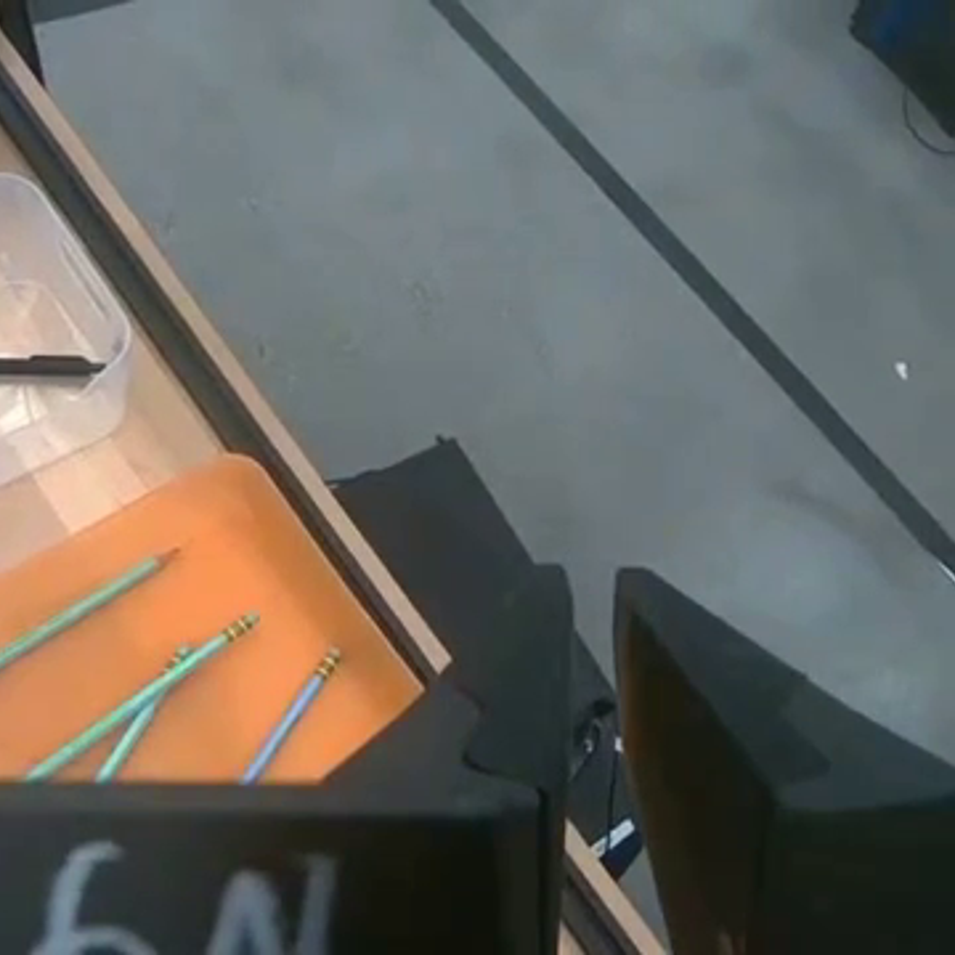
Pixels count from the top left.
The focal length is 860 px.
Question: Estimate the straight-line distance from the gripper tips to the teal pencil at column 78, row 611. Answer in cm. No need to be exact. Spell it out.
Answer: Forty-one centimetres

Question: Estimate the straight-line distance from the gripper tips to the orange tray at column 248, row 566. Answer in cm. No need to be exact. Spell it out.
Answer: Forty-one centimetres

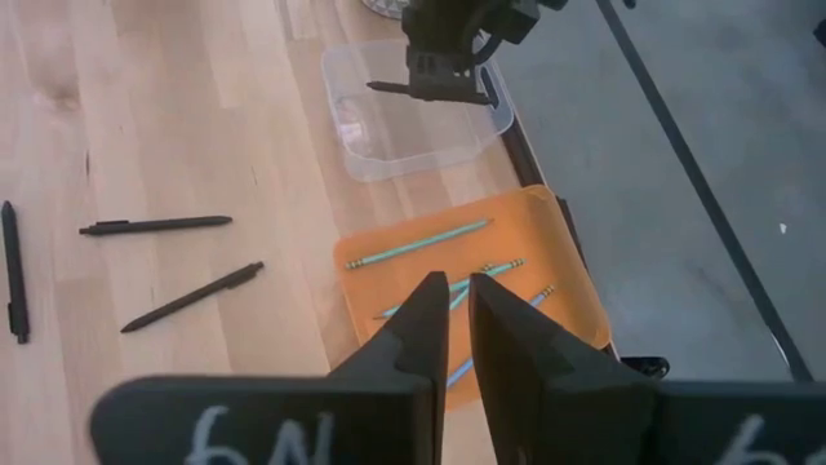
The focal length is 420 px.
Question: Estimate the straight-line distance from the gripper tips to the orange tray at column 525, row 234. Answer in cm. No need to be exact. Spell it out.
Answer: Forty-two centimetres

Question: Estimate the straight-line distance from the gripper tips to the black pen at column 239, row 277. Answer in cm. No need to be exact. Spell it out.
Answer: Thirty-eight centimetres

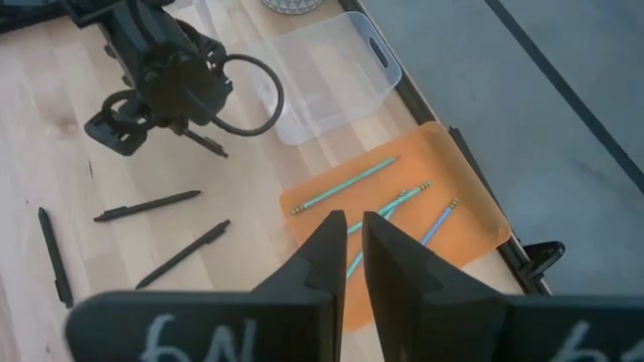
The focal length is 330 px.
Question: Estimate the straight-line distance from the gripper tips to the teal pencil at column 298, row 209. Answer in cm. No need to be exact. Spell it out.
Answer: Thirty-six centimetres

Question: Estimate the straight-line distance from the gripper tips to the orange tray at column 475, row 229. Answer in cm. No need to be exact. Spell it out.
Answer: Forty-two centimetres

